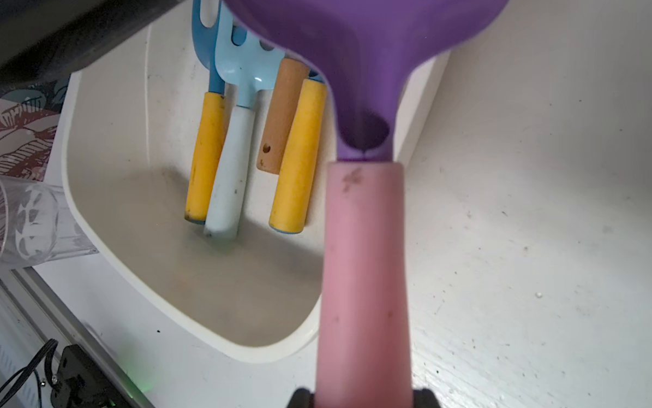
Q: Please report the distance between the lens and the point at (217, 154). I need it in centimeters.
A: 30.9 cm
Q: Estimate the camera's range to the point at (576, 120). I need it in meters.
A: 0.192 m
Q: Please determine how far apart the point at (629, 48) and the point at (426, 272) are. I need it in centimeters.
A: 16.0 cm
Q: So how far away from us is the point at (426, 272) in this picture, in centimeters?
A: 23.2 cm
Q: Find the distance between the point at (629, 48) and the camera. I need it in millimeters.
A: 180 mm
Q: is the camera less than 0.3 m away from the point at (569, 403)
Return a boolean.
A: true
